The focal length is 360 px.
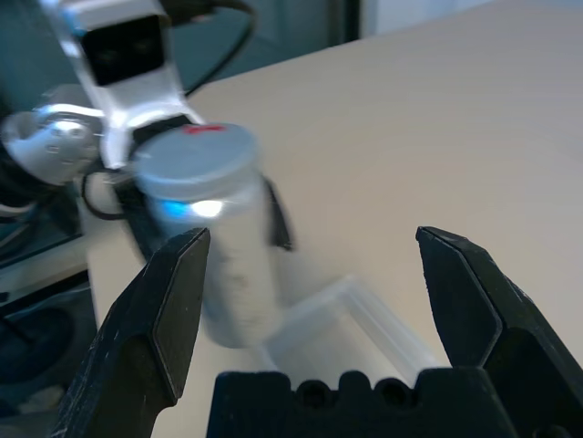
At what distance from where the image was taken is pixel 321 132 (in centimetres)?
59.7

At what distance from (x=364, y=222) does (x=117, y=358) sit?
0.371m

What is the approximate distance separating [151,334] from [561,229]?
0.428 meters

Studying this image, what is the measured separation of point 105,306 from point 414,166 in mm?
417

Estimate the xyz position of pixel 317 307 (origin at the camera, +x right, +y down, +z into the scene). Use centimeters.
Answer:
(3.2, 8.4, 34.1)

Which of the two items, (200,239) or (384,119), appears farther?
(384,119)

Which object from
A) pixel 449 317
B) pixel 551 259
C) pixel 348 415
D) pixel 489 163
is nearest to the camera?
pixel 348 415

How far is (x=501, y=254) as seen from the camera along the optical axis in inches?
13.94

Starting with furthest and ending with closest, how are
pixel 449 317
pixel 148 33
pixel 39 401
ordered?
pixel 39 401
pixel 148 33
pixel 449 317

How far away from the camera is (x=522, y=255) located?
0.348m

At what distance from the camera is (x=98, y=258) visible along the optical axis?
435 millimetres

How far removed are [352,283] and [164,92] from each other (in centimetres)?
23.7

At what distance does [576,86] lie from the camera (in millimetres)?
589

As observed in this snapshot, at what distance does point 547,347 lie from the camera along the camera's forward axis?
69mm

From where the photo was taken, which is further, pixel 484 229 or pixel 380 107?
pixel 380 107

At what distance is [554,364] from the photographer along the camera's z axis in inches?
2.61

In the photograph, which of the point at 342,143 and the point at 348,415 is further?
the point at 342,143

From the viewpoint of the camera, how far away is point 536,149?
0.476 meters

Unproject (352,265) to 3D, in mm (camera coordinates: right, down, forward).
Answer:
(72, 49, 373)

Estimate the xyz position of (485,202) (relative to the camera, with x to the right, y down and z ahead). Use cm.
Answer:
(23.6, -1.9, 41.4)

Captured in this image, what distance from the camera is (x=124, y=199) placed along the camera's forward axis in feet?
0.628

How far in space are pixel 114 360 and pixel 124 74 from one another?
16.3 centimetres

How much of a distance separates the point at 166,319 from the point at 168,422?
24.2 cm
